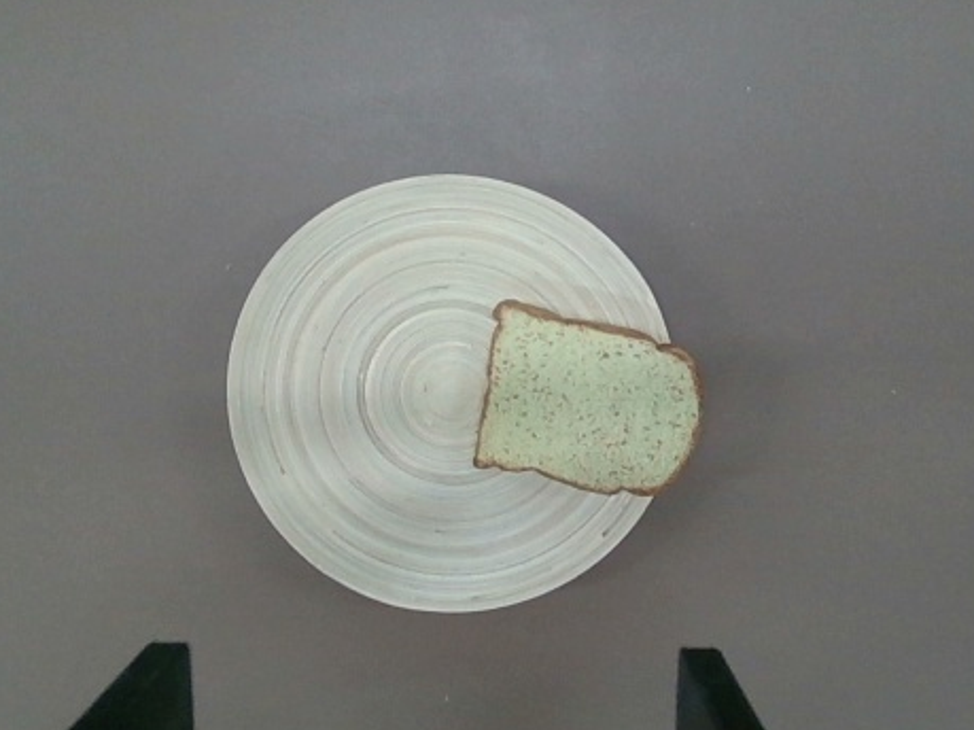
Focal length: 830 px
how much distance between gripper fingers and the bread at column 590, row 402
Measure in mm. 379 millimeters.
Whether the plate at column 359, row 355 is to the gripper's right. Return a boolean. False
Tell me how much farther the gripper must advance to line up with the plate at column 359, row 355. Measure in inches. 16.0 inches.
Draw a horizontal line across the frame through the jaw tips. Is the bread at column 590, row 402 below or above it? Above.
